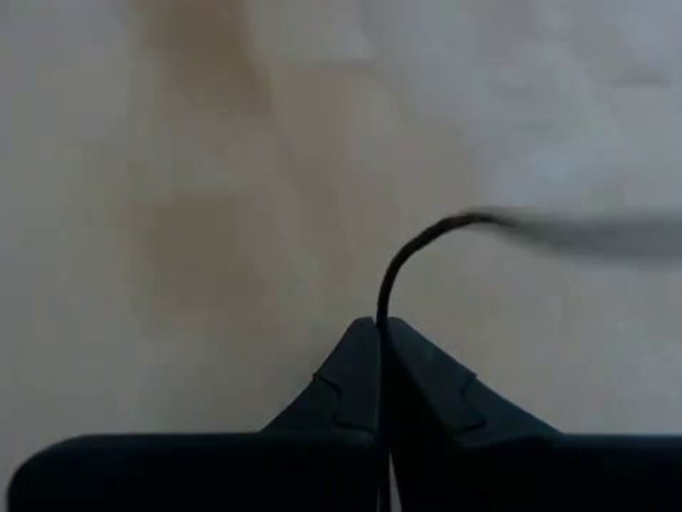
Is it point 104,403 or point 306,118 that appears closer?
point 104,403

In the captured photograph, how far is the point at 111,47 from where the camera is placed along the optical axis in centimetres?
14.9

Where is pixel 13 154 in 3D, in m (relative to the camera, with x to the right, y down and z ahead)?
(-0.089, -0.027, 0.123)

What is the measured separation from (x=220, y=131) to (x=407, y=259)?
6.8 cm

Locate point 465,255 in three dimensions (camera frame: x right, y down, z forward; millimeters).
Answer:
(35, 0, 132)

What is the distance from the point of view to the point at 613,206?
0.152 meters

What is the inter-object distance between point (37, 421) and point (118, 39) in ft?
0.400

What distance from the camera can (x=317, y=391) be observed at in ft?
0.226

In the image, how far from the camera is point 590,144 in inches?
6.55

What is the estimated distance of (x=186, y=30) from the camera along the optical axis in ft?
0.524

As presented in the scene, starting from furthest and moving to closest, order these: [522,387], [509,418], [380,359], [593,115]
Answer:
[593,115] > [522,387] > [380,359] > [509,418]

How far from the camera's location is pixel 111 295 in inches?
4.27

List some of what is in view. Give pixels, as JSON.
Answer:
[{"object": "cord", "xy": [384, 290]}]

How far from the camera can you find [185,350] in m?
0.105

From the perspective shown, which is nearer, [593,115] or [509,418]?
[509,418]

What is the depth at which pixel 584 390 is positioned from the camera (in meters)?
0.117

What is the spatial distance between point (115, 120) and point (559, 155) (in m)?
0.144

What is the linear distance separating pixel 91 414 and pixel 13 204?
0.060 meters
